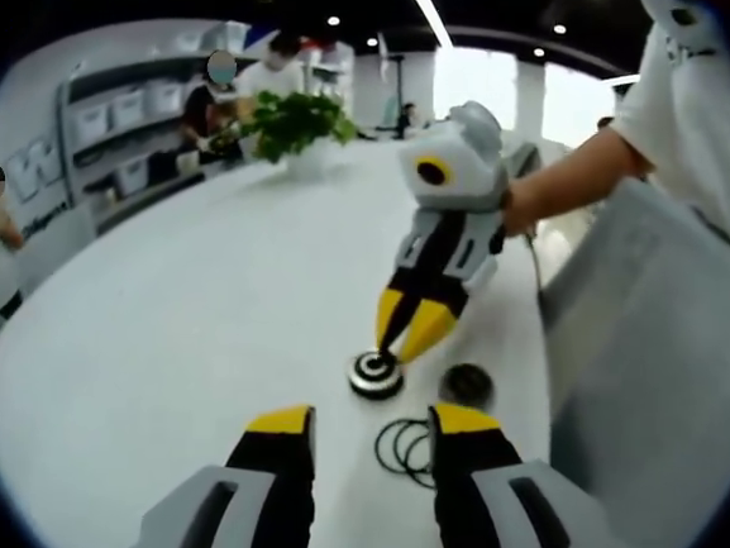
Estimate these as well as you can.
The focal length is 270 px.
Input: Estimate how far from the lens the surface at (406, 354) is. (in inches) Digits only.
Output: 7.0
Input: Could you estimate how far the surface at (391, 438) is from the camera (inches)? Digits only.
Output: 6.4
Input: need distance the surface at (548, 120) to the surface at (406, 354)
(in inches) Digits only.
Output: 219.1
